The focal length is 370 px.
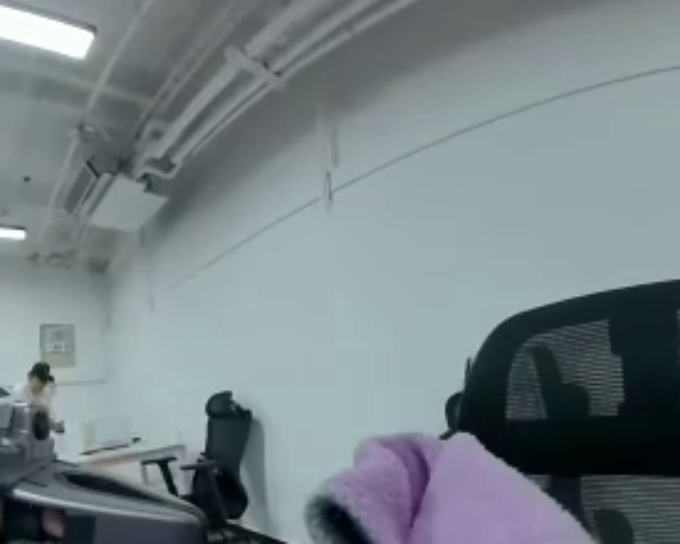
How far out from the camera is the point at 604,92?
125.6 centimetres

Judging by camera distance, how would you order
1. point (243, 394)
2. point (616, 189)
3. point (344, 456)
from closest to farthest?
1. point (616, 189)
2. point (344, 456)
3. point (243, 394)

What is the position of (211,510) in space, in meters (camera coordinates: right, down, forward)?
(-0.809, 1.324, 1.873)

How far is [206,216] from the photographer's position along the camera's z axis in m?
3.153

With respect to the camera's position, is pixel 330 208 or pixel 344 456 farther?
pixel 330 208

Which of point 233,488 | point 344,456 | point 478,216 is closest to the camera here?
point 478,216

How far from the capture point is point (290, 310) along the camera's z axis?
7.237 ft

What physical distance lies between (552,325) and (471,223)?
1283 mm

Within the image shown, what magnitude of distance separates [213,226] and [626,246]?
276.4 centimetres

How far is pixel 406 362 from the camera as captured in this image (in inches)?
62.88

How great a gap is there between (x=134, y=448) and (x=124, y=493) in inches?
122.42

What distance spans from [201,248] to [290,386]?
156.2 cm

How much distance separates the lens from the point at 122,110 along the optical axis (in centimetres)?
292.6

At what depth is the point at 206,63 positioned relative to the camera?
2583 millimetres

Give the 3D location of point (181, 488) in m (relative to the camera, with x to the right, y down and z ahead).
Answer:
(-1.167, 1.420, 2.276)

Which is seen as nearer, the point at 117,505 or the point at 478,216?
the point at 117,505

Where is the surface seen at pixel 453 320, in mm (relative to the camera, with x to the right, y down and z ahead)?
(463, 186, 1483)

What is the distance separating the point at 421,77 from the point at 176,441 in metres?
3.268

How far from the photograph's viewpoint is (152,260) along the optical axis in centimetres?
383.9

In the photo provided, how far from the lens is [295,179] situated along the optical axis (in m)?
2.420

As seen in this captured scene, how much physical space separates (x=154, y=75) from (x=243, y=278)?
1.776 metres

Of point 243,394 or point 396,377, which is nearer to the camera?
point 396,377

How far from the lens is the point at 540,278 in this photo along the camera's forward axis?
4.186 feet
